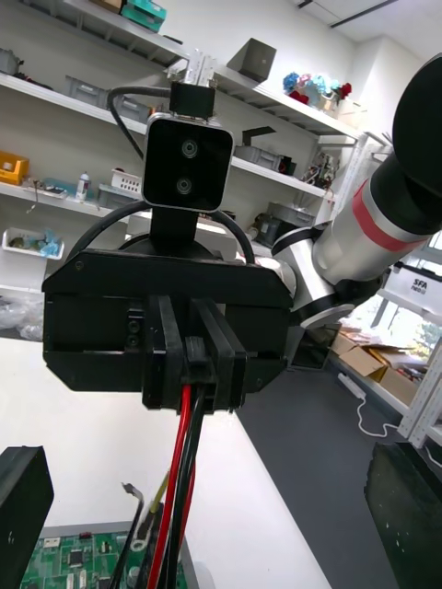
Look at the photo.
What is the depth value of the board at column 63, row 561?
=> Approximately 29cm.
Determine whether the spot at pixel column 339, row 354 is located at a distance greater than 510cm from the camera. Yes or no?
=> No.
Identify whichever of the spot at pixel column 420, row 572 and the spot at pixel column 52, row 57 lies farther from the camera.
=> The spot at pixel column 52, row 57.
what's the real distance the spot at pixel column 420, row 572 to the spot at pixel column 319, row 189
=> Approximately 324cm.
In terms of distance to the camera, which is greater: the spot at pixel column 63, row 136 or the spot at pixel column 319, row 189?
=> The spot at pixel column 319, row 189.
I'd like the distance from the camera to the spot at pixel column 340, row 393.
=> Approximately 297cm.
